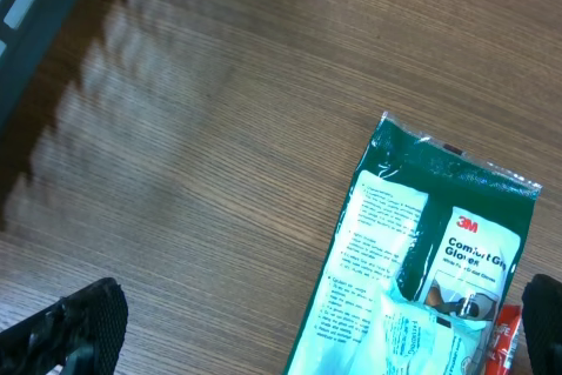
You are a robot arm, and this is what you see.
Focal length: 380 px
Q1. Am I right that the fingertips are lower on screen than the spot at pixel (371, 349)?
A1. No

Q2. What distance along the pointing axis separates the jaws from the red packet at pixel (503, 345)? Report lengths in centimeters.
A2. 9.6 cm

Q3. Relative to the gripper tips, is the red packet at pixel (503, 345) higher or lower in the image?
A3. Lower

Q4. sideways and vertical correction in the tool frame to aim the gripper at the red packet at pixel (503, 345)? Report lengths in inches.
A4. Right by 4.5 in; down by 5.4 in

